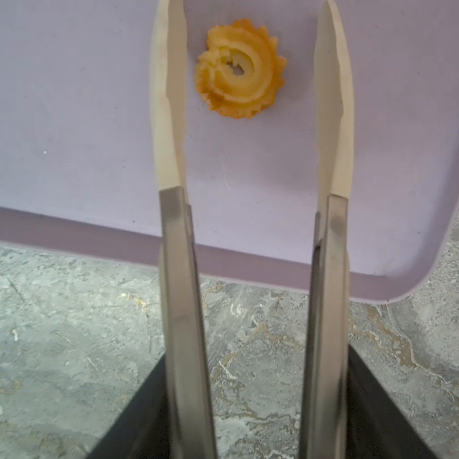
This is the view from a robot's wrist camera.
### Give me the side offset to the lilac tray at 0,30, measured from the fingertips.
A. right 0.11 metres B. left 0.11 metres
B.

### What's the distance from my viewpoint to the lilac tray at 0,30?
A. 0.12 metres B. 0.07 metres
A.

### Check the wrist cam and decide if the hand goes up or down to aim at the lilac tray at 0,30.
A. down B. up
B.

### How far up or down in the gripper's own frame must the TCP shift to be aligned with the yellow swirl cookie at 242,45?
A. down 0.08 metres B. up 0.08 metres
B.

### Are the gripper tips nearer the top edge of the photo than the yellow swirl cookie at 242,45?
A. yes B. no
B.

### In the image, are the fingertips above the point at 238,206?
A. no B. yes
A.

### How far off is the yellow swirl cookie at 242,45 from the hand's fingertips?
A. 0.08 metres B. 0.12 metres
B.

